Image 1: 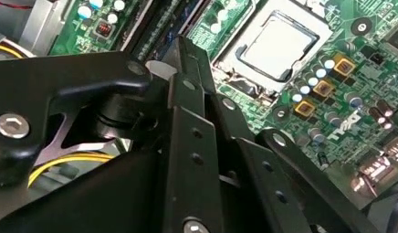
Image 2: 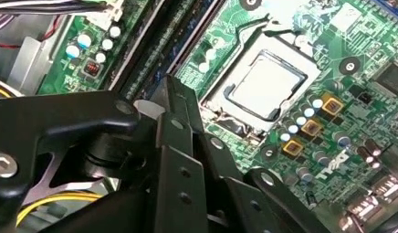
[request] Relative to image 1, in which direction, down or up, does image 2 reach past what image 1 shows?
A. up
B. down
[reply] A.
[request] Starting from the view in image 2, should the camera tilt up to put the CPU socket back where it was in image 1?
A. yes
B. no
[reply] B.
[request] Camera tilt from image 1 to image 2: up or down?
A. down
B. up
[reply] B.
